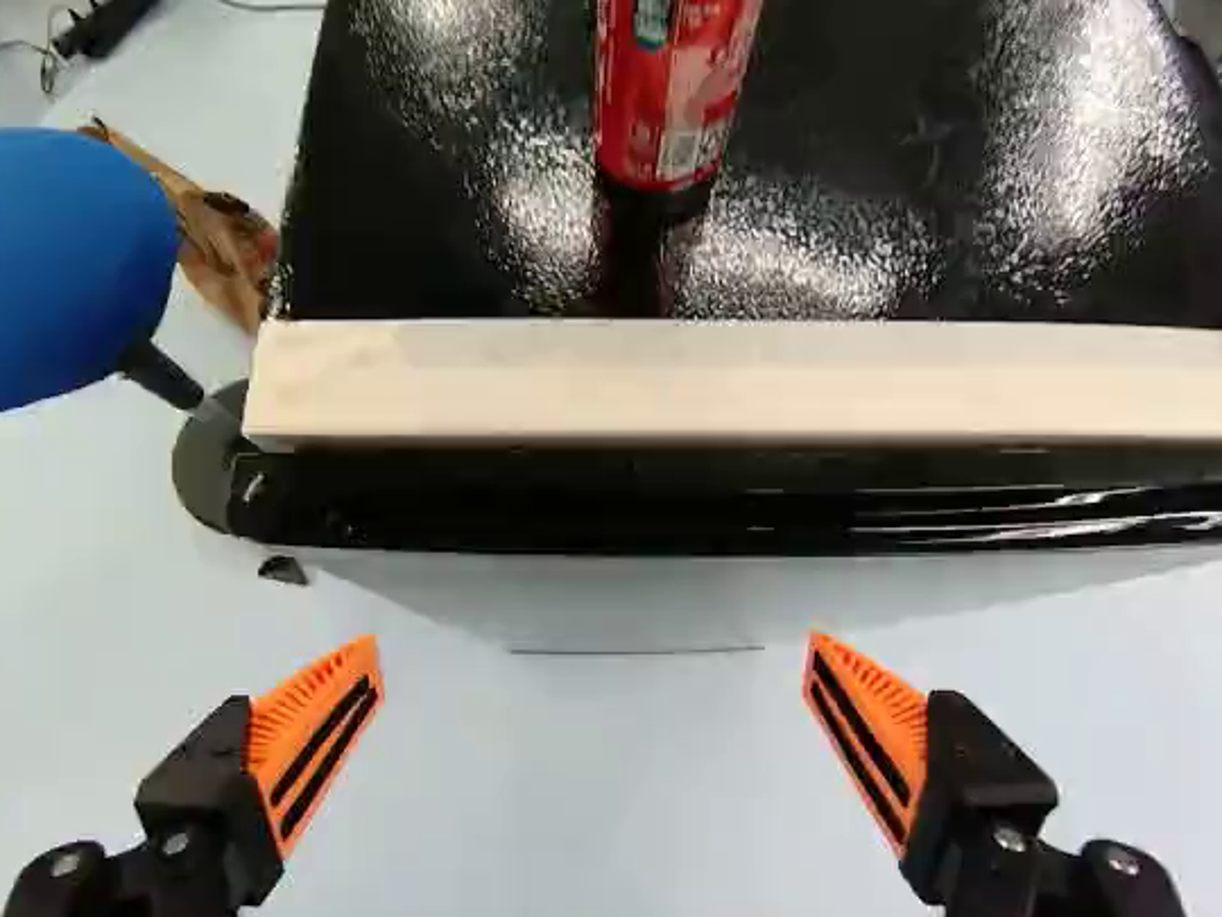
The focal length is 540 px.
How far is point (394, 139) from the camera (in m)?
0.240
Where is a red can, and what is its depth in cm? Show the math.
Position in the image: (682, 78)
Endpoints: (596, 78), (743, 78)
Size in pixels = 743 - 596 = 147 px
Real size ≈ 5.5 cm
Distance from the camera = focal length * real size / size in pixels = 540 * 5.5 / 147 = 20.2 cm
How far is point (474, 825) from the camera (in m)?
0.893
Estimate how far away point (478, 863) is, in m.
0.878
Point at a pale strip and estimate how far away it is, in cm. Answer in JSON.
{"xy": [768, 383], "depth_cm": 21.1}
